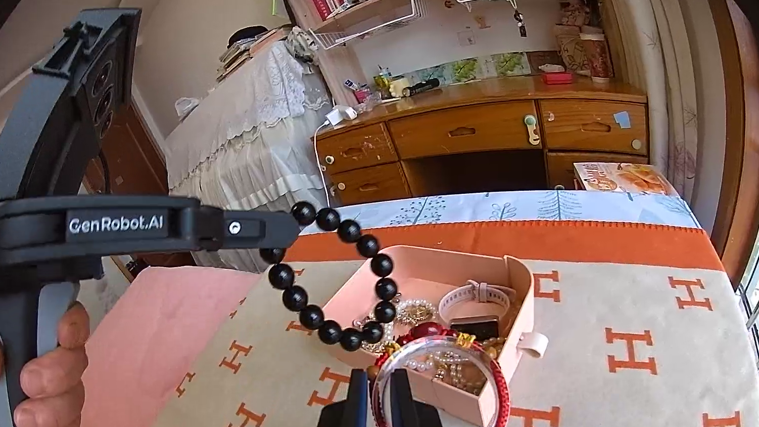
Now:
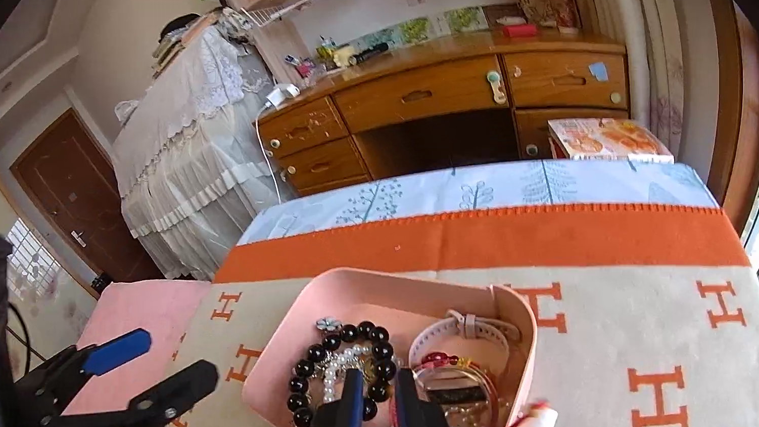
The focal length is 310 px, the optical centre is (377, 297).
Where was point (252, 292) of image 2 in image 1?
[315, 268]
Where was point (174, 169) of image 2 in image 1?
[229, 169]
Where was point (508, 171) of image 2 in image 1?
[529, 196]
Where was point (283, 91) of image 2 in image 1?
[341, 112]
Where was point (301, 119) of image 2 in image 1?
[356, 140]
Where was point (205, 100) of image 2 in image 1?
[268, 110]
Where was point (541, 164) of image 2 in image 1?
[556, 192]
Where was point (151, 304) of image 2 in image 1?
[194, 286]
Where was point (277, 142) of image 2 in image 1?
[331, 159]
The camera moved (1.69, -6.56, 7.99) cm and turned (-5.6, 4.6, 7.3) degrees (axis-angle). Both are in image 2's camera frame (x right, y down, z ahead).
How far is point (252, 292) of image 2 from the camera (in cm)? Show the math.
Match in image 1: (315, 268)
Lens distortion: small
With the camera's turn undone = (315, 268) rotated by (5.6, -4.6, -7.3) degrees = (282, 246)
Shift in y = 246 - 292 = -46 px
Pixels from centre = 246 - 297 = -51 px
Depth = (focal length * move down - pixels from centre * move ahead) / shift = (310 * (-6.56) - (-51) * 7.99) / (-46) = (-2033.6 - (-407.49)) / (-46) = -1626.11 / (-46) = 35.4 cm
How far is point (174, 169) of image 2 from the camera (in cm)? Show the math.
Match in image 1: (229, 169)
Lens distortion: too large to triangulate
Estimated depth: about 110.4 cm
